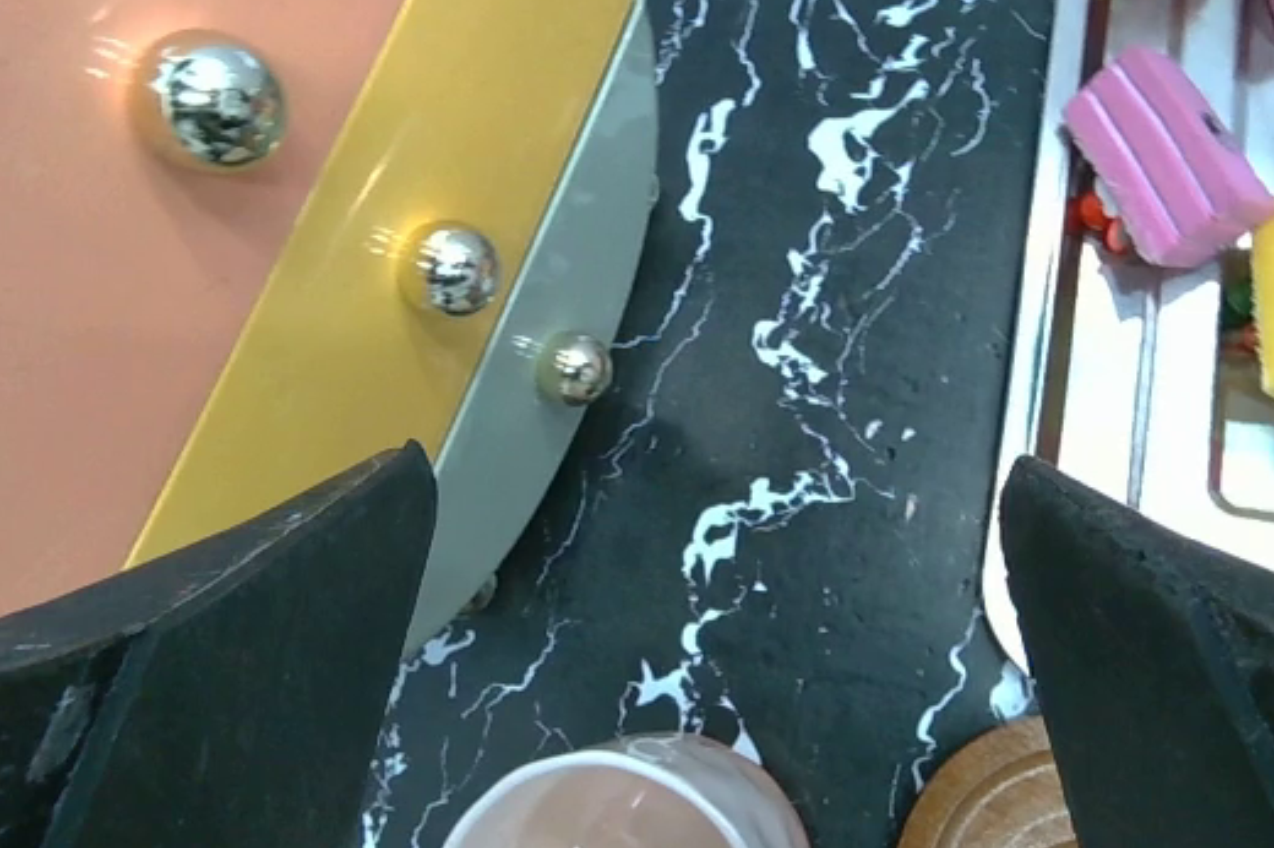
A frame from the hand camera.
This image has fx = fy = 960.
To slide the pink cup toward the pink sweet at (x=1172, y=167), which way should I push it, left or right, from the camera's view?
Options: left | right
right
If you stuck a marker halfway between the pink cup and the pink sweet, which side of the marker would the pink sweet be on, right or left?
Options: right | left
right
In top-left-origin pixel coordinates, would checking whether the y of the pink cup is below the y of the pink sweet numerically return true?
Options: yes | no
no
